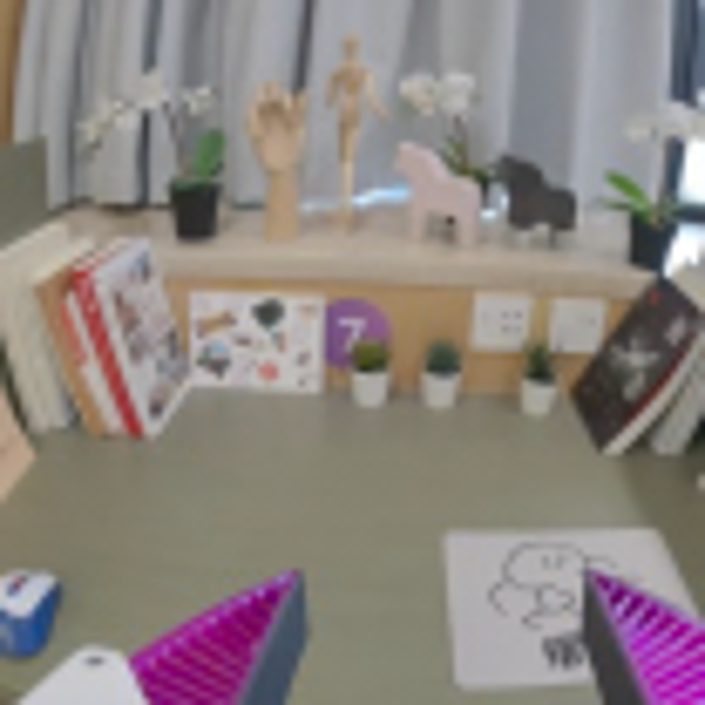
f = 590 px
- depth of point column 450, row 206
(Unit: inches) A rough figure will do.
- 35 in.
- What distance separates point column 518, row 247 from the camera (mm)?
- 914 mm.
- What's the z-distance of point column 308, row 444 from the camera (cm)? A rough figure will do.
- 79 cm.
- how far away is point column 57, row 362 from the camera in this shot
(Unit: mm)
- 742 mm.
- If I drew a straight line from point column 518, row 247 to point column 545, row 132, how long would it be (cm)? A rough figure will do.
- 36 cm.
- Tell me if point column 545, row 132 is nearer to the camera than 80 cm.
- No.
